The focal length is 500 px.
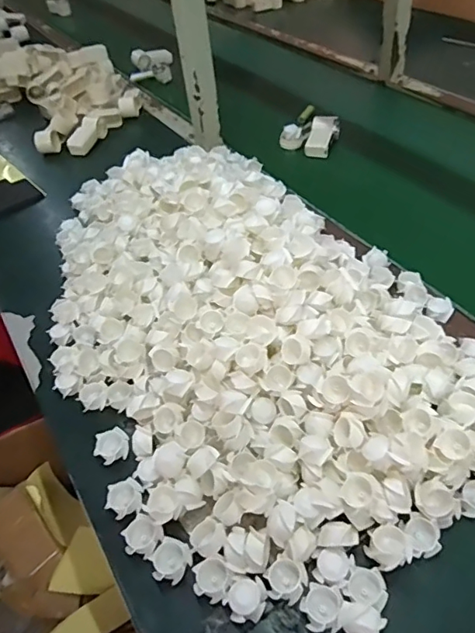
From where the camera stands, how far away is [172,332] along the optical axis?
1.761 ft

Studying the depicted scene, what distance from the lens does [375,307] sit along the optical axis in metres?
0.542

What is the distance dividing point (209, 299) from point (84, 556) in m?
0.645

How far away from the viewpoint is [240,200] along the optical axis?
598 mm

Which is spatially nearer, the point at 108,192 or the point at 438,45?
the point at 108,192

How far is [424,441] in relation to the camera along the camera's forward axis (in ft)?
1.333

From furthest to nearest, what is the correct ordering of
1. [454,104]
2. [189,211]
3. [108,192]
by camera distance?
[454,104]
[108,192]
[189,211]

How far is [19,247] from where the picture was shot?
84.6cm

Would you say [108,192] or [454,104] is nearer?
[108,192]

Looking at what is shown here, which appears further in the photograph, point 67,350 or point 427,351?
point 67,350

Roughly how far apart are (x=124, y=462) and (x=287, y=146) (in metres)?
0.624

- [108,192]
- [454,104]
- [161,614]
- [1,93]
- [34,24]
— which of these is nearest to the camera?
[161,614]

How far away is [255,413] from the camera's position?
1.536ft

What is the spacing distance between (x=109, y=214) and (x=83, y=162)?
271 millimetres

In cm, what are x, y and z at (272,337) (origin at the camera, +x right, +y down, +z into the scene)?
(3.4, 1.9, 47.0)

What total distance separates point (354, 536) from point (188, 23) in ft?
2.410

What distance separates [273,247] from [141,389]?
0.662 ft

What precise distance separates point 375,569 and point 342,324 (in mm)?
213

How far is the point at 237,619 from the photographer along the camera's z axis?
1.245 ft

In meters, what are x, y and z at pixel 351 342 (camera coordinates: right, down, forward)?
(0.109, 0.025, 0.476)

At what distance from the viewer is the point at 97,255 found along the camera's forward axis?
637 millimetres

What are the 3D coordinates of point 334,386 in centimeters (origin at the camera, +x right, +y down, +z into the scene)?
(8.6, 6.2, 44.2)

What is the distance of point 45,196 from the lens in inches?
34.01
